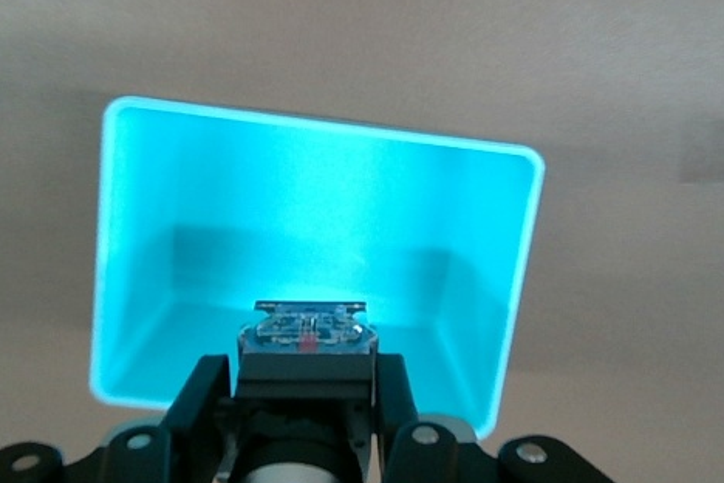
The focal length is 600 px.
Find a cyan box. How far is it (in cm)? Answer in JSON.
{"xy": [232, 208], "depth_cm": 27.3}
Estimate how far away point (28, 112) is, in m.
0.264
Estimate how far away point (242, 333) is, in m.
0.163
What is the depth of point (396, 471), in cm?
10.3
